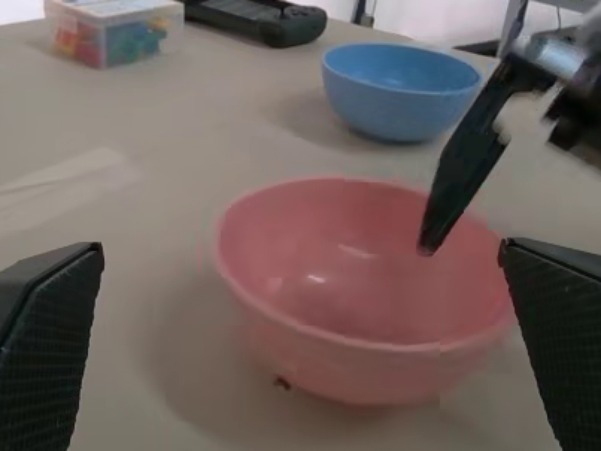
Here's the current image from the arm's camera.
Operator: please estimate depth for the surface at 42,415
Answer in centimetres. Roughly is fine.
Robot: 7
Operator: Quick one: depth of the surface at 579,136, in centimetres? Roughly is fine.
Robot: 23
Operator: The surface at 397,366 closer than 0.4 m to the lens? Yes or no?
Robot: Yes.
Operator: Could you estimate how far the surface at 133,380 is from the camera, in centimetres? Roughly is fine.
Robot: 25
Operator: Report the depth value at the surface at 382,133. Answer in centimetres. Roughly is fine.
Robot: 47
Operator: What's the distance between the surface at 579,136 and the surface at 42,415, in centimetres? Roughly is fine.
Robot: 22
